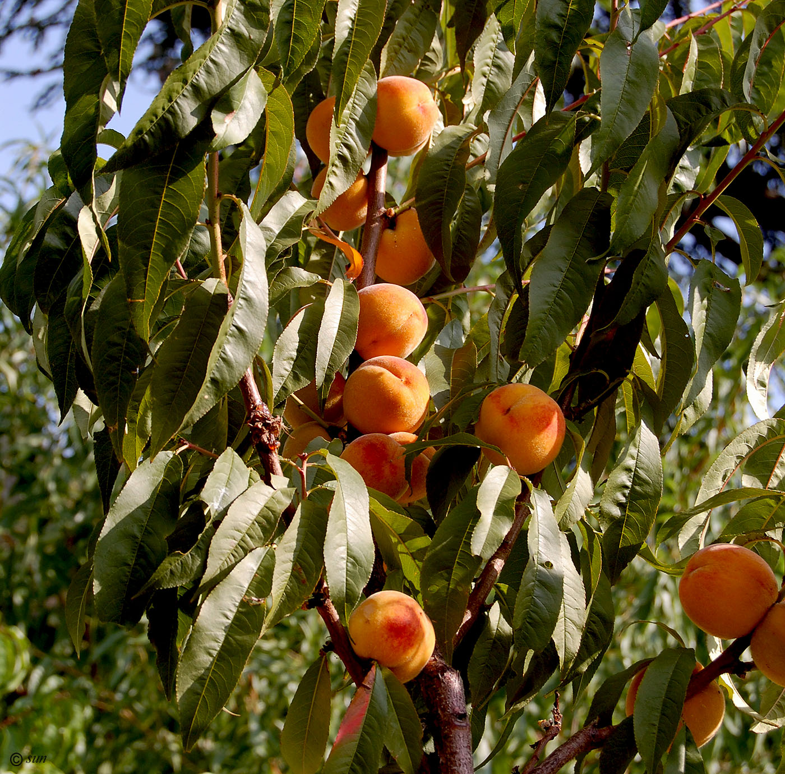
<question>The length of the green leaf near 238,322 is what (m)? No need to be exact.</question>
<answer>around 0.12 m</answer>
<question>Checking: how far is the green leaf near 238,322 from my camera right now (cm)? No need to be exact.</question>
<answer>around 75 cm</answer>
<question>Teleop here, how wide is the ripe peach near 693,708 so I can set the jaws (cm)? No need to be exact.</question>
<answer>around 7 cm</answer>
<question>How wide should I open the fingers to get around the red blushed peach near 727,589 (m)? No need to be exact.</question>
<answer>around 0.07 m</answer>
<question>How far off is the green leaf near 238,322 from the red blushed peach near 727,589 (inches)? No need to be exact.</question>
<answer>around 15 in</answer>
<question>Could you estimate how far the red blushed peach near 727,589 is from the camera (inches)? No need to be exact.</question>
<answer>around 34 in</answer>
